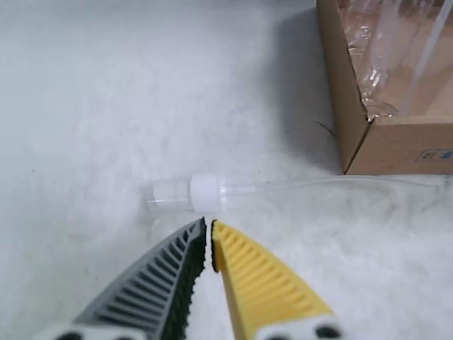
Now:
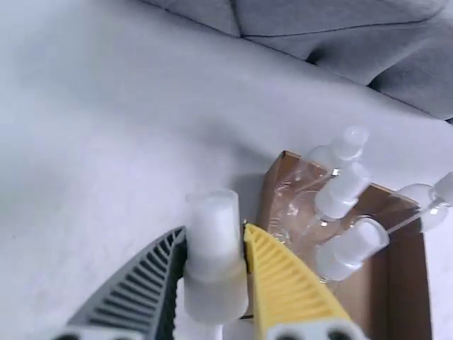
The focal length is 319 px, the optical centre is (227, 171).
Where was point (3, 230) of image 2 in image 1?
[24, 160]
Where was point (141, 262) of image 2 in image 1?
on the gripper
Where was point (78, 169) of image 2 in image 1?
[90, 78]
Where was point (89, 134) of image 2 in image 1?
[93, 43]
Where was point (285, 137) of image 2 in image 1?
out of view
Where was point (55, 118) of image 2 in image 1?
[53, 41]
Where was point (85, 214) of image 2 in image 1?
[112, 119]
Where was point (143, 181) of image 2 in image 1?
[168, 66]
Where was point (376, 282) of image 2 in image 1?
out of view
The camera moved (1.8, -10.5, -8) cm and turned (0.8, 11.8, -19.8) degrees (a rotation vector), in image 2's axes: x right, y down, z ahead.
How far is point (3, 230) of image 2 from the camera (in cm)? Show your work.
Match in image 1: (24, 160)
Lens distortion: small
Corrected for the turn = (24, 160) rotated by (-0.8, -11.8, 19.8) degrees = (-63, 71)
Parallax in y = 71 − 230 = -159 px
Pixels from centre = 71 − 171 = -100 px
Depth = (focal length × move down − pixels from centre × move ahead) / parallax = (319 × (-10.5) − (-100) × (-8)) / (-159) = (-3349.5 − 800) / (-159) = -4149.5 / (-159) = 26.1 cm
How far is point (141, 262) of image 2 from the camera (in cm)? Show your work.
Match in image 1: it moves with the camera, so can't triangulate
Estimated depth ≈ 10.3 cm
